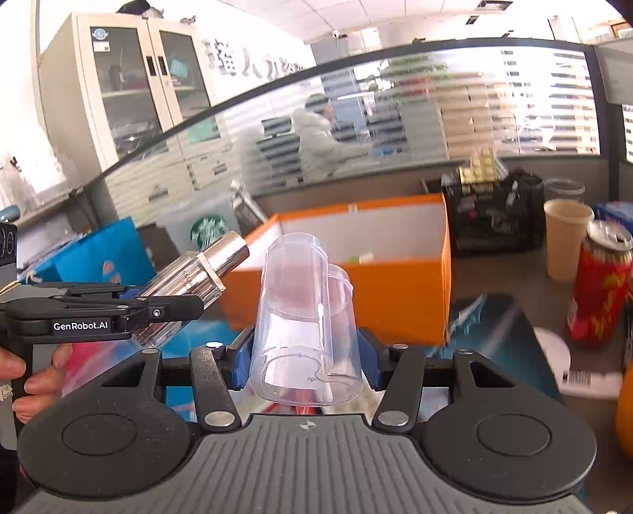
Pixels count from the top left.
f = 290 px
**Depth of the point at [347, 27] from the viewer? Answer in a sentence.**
From the viewpoint of this photo, the point at [347, 27] is 3650 mm away.

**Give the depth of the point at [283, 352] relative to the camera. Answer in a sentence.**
Looking through the camera, the point at [283, 352] is about 109 mm away.

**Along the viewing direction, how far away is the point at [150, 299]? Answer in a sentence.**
In camera coordinates, the point at [150, 299] has a depth of 164 mm.

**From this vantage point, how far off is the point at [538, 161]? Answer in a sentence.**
Along the camera's viewing axis, the point at [538, 161] is 389 mm out.

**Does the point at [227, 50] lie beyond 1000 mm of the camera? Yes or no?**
yes

